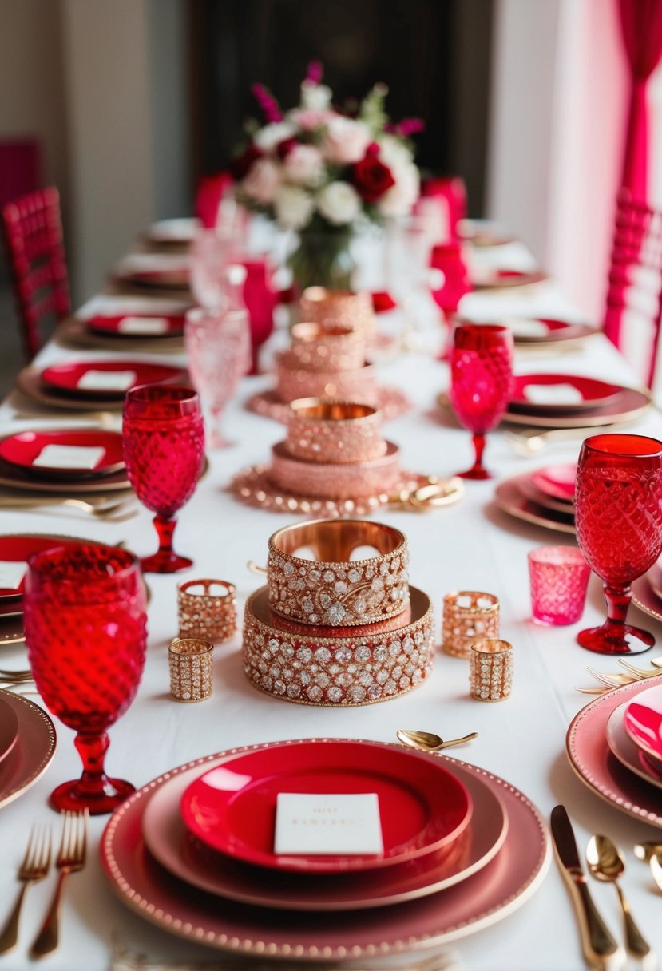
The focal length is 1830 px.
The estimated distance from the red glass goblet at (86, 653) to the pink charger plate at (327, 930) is 28 cm.
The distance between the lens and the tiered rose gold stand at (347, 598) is 158 cm.
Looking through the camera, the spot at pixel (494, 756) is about 150 cm away.
